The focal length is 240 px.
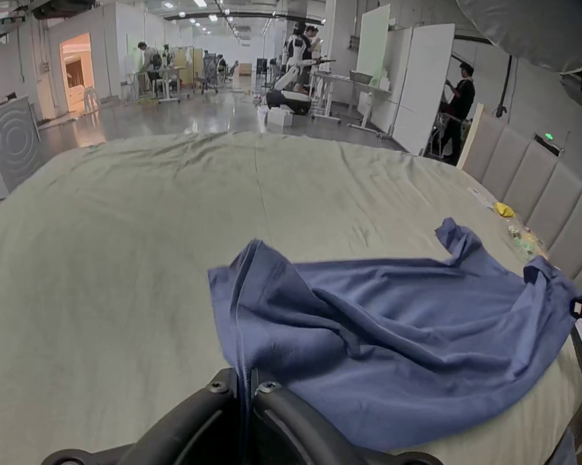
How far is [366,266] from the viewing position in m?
0.36

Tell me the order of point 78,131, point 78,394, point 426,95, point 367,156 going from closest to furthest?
point 78,394 < point 367,156 < point 426,95 < point 78,131

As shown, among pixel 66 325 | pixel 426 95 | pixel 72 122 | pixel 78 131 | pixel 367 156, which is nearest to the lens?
pixel 66 325

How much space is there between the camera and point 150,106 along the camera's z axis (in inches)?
155.34

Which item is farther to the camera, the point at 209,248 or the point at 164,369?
the point at 209,248

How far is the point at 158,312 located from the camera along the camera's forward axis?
0.26m

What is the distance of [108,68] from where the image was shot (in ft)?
13.38

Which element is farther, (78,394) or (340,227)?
(340,227)

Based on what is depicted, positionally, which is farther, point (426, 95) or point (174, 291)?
point (426, 95)

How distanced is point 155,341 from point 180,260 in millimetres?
134

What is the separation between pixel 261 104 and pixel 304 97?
2.935ft

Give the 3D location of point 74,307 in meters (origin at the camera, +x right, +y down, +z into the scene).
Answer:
(-0.288, 0.095, 0.227)

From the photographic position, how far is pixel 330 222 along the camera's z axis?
47.5cm

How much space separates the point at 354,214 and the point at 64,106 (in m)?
7.57

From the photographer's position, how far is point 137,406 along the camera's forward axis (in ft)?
0.54

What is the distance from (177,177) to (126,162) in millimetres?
230

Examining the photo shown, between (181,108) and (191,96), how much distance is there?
53.85 inches

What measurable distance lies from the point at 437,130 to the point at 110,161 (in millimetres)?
4413

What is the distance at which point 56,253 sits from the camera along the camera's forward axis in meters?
0.29

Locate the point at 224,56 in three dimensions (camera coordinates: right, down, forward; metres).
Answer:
(-1.426, -4.626, 5.141)

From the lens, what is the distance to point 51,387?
0.14 m

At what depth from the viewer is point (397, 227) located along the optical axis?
51.0 cm

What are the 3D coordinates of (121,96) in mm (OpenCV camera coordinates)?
(-3960, -3624, 4522)
